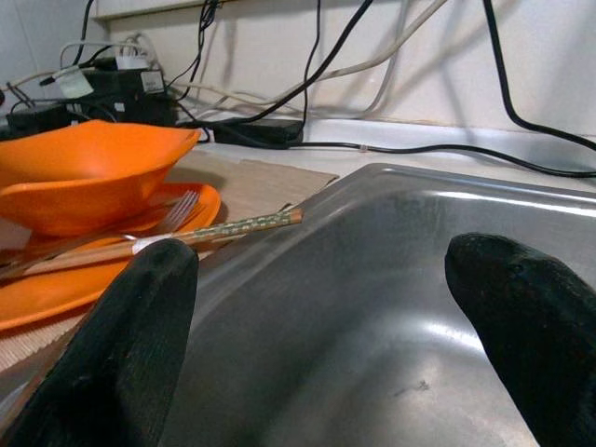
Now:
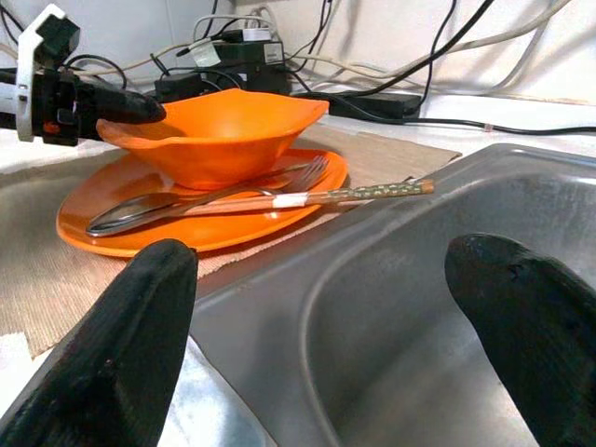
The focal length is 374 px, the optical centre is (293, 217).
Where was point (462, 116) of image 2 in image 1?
[340, 139]
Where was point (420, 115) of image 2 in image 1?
[303, 140]
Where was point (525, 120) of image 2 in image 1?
[394, 140]
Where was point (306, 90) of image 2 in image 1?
[191, 119]
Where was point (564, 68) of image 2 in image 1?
[418, 93]
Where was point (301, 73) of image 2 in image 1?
[185, 101]
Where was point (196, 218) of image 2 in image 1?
[40, 276]
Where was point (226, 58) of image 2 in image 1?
[100, 87]
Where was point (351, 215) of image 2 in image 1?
[223, 252]
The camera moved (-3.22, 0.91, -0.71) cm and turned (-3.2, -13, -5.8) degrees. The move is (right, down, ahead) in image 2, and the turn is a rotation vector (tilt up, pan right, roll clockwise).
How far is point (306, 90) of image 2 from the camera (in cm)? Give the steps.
In image 1: (191, 119)
Lens distortion: small
With the camera's turn undone = (191, 119) rotated by (3.2, 13, 5.8) degrees = (288, 94)
Parallax in x = 288 - 306 = -18 px
Pixels from centre = 288 - 293 = -5 px
Depth = (focal length * move right - pixels from centre * move ahead) / parallax = (374 * (-3.22) - (-5) * (-0.71)) / (-18) = (-1204.28 - 3.55) / (-18) = -1207.83 / (-18) = 67.1 cm
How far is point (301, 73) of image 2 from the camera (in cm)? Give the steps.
In image 1: (185, 101)
Lens distortion: small
With the camera's turn undone = (185, 101) rotated by (3.2, 13, 5.8) degrees = (284, 76)
Parallax in x = 284 - 301 = -17 px
Pixels from centre = 284 - 293 = -9 px
Depth = (focal length * move right - pixels from centre * move ahead) / parallax = (374 * (-3.22) - (-9) * (-0.71)) / (-17) = (-1204.28 - 6.39) / (-17) = -1210.67 / (-17) = 71.2 cm
